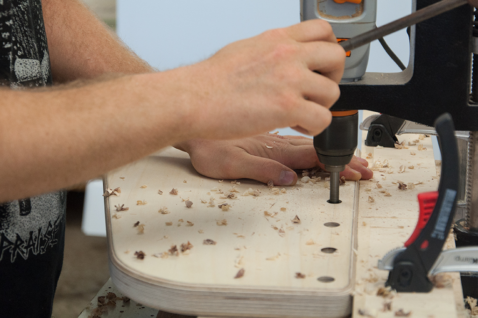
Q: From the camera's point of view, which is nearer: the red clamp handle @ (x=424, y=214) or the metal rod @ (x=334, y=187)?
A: red clamp handle
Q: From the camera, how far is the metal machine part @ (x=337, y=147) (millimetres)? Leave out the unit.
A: 689
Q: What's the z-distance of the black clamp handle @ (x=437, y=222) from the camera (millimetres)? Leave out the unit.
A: 572
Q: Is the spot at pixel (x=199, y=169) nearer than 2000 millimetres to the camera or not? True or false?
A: true
